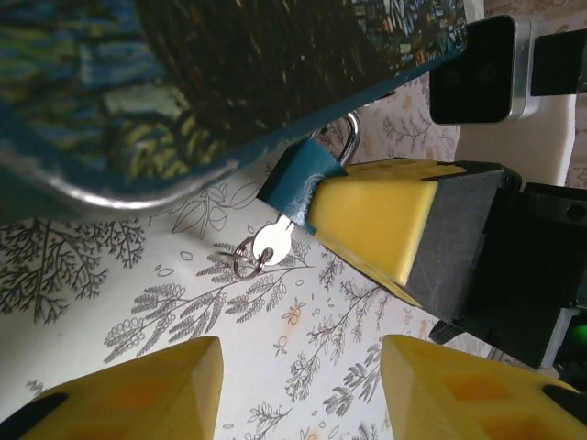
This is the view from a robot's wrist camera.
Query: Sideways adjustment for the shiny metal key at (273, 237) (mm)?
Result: Left by 13 mm
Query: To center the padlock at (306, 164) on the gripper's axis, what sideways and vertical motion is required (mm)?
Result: Right by 1 mm and up by 40 mm
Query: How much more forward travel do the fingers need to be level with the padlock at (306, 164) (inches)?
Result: Roughly 1.4 in
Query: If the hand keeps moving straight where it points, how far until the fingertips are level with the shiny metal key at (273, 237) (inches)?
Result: Roughly 3.2 in
